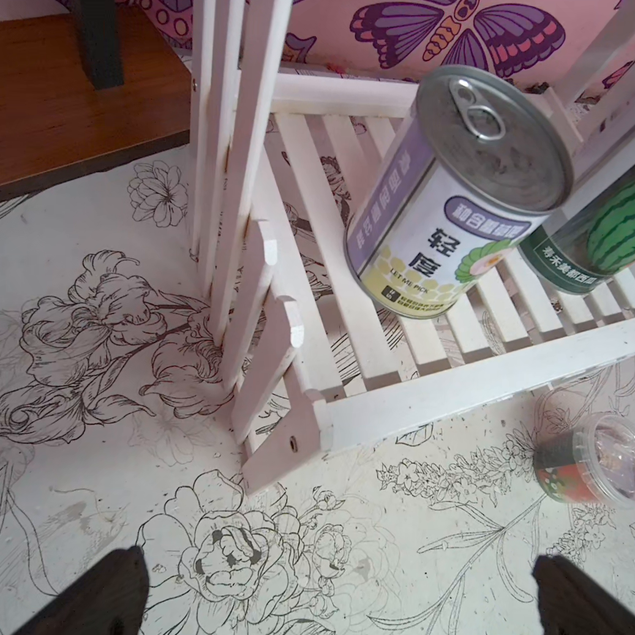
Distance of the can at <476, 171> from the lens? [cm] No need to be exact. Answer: 16 centimeters
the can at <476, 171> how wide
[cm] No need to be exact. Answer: 7 centimeters
